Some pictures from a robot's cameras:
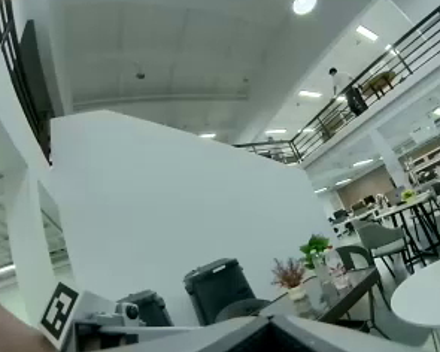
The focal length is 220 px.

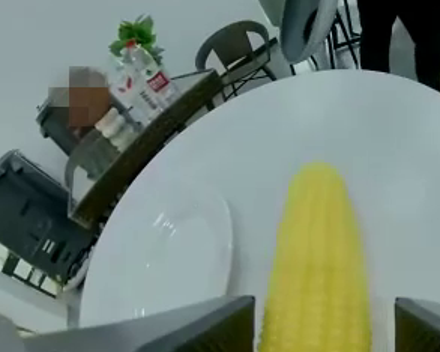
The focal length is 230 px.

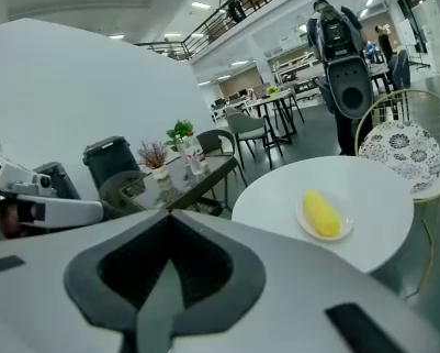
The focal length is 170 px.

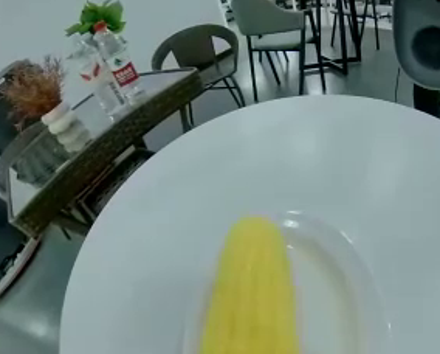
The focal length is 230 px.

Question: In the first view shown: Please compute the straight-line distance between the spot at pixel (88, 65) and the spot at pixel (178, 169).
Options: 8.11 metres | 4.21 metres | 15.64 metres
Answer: 4.21 metres

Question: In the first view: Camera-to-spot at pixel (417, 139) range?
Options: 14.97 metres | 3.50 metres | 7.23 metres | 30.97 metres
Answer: 3.50 metres

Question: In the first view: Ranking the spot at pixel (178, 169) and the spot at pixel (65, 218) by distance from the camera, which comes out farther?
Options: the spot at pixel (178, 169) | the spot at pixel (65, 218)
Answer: the spot at pixel (178, 169)

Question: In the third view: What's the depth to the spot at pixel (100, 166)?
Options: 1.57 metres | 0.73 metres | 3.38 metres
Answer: 1.57 metres

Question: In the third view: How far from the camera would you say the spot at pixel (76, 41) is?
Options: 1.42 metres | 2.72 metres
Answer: 1.42 metres

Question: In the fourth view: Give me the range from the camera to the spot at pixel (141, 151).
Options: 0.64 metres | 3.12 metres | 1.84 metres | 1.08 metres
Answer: 1.08 metres

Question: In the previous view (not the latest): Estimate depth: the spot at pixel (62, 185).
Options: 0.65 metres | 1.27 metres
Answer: 1.27 metres

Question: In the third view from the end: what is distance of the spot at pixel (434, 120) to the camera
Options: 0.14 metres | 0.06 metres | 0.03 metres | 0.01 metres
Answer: 0.14 metres

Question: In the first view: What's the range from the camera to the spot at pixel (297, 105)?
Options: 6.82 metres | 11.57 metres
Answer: 6.82 metres

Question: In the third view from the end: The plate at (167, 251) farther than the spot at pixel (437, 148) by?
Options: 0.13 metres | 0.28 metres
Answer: 0.13 metres

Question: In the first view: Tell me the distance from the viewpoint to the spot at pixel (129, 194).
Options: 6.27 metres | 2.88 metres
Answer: 2.88 metres

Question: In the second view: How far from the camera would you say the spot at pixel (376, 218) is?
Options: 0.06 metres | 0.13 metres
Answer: 0.13 metres

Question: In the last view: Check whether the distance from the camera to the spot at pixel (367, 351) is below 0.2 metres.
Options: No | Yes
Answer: Yes

